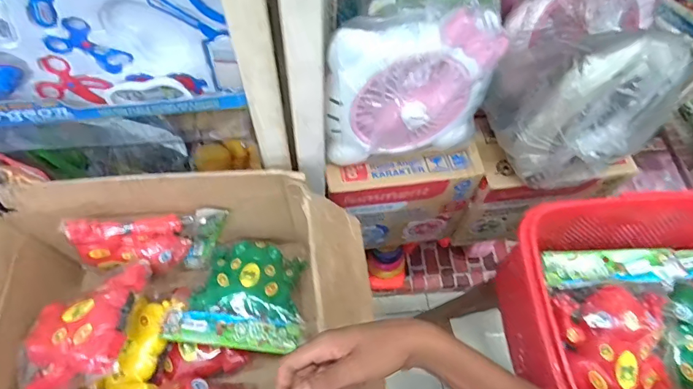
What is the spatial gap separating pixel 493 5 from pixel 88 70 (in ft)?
2.182

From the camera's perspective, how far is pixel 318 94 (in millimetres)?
501

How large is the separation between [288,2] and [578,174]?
558 millimetres

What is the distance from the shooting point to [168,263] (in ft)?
2.071

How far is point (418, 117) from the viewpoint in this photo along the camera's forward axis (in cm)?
60.5

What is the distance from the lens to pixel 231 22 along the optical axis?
39.8 centimetres

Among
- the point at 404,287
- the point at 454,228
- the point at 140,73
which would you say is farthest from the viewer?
the point at 404,287

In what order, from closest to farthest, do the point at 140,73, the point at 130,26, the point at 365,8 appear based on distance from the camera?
the point at 130,26 < the point at 140,73 < the point at 365,8

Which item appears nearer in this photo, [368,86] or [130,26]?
[130,26]

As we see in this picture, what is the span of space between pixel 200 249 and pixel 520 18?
65.7 cm

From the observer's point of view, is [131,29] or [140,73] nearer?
[131,29]

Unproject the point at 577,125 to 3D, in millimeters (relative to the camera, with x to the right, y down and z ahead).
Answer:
(319, -95, 582)

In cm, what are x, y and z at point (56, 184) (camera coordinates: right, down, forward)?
(-37.1, -1.2, 54.4)

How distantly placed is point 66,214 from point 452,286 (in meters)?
1.113

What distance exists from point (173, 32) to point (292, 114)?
6.49 inches

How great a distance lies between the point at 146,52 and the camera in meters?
0.515

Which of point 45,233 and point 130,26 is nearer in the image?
point 130,26

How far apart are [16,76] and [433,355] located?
22.11 inches

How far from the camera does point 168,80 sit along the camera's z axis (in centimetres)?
54.8

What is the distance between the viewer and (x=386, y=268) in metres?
1.238

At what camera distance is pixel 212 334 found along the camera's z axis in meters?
0.582

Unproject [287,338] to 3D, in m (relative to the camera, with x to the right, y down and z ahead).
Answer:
(-0.083, 0.204, 0.598)

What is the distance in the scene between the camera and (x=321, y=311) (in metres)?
0.488
